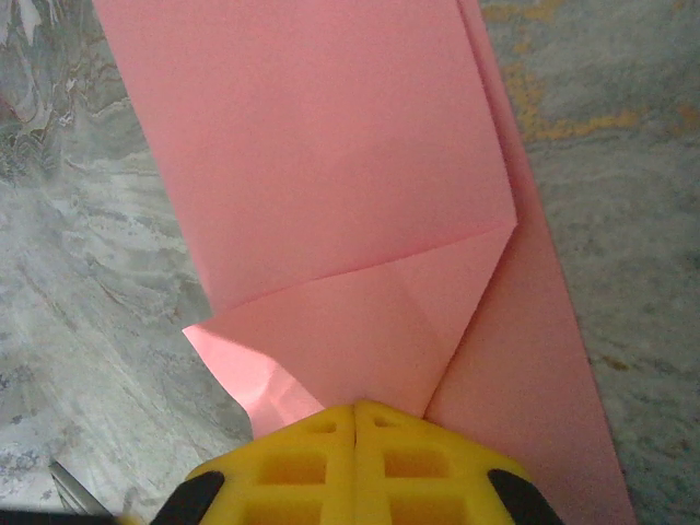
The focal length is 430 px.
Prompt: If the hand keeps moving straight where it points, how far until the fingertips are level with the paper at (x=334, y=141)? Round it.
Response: ~0.01 meters

